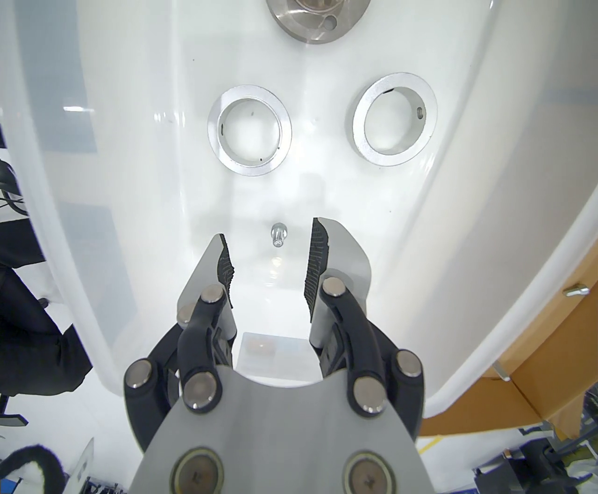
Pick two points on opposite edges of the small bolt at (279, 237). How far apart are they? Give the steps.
Actual size ≈ 1.9 cm
Edges: (279, 222), (279, 247)
Size in the image = 247 - 222 = 25 px
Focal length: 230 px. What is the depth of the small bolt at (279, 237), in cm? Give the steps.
Distance from the camera = focal length × actual size / size in the image = 230 × 1.9 / 25 = 17.5 cm
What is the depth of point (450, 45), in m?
0.118
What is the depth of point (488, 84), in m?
0.126
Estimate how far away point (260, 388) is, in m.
0.059
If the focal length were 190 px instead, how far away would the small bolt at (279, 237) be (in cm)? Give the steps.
Distance from the camera = focal length × actual size / size in the image = 190 × 1.9 / 25 = 14.4 cm
